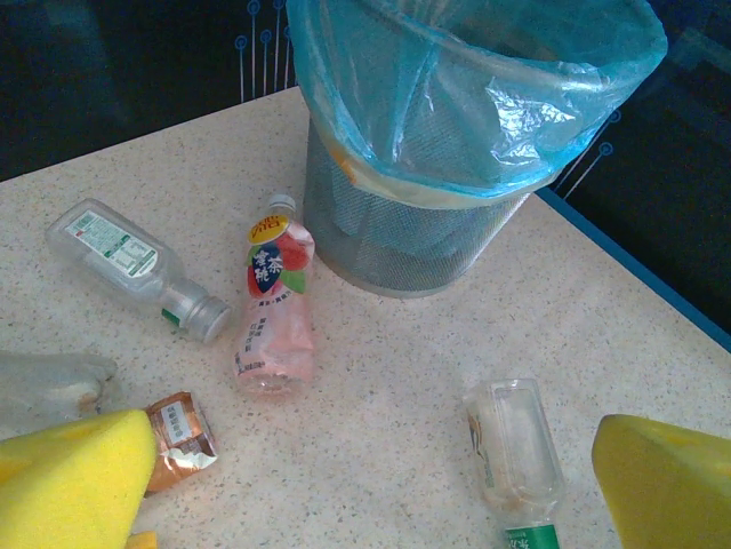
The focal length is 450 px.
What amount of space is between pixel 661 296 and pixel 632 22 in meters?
0.377

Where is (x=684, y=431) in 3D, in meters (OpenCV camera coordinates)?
(0.059, 0.029, 0.081)

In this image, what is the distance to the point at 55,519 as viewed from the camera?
0.067 m

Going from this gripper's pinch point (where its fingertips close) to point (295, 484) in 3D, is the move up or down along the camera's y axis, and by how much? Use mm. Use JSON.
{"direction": "down", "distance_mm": 137}

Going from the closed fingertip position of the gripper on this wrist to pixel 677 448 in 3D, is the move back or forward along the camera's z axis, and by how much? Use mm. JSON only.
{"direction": "back", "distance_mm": 21}

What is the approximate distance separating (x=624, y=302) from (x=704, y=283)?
0.118 m

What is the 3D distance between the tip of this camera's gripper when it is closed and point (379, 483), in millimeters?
316

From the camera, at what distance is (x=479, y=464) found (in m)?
0.381

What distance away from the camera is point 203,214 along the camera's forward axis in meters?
0.493

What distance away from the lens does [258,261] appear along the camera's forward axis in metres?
0.404

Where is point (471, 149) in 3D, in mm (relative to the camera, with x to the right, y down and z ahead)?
(69, -81, 289)

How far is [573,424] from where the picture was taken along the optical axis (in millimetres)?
444

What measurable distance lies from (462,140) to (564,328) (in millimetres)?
319

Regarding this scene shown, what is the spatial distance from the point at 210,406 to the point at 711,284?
24.16 inches

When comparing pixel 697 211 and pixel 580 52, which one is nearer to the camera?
pixel 580 52

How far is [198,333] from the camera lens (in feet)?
1.270

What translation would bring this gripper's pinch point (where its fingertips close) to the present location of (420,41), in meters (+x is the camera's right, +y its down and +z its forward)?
(0.030, -0.164, 0.154)

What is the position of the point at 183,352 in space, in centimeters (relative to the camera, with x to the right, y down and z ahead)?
(-16.5, 7.1, 40.2)

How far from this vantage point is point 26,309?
39.2cm

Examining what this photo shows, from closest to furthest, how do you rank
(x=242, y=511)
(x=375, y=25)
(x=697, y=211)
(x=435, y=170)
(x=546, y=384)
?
(x=375, y=25), (x=435, y=170), (x=242, y=511), (x=546, y=384), (x=697, y=211)

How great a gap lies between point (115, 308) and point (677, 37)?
638 millimetres

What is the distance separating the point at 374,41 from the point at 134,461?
0.255 meters

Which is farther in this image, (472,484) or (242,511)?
(472,484)

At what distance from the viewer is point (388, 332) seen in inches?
18.08

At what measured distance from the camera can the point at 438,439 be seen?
40.7 cm

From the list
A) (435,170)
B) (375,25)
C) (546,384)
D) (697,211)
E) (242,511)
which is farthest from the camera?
(697,211)

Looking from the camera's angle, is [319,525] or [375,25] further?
[319,525]
